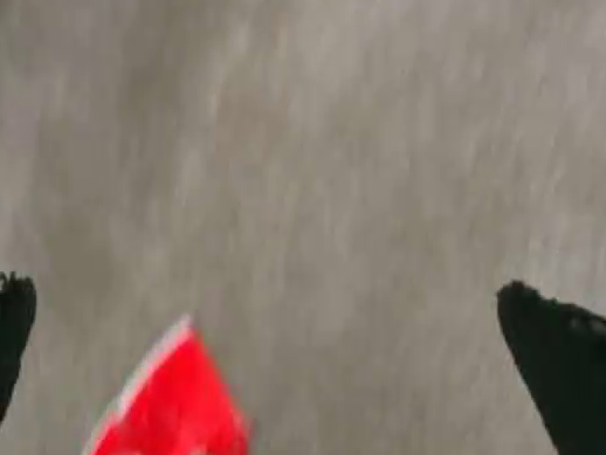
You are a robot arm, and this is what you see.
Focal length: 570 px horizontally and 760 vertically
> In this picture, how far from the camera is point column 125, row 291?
370 mm
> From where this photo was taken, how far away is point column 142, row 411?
329 mm
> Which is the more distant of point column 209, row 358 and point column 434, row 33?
point column 434, row 33
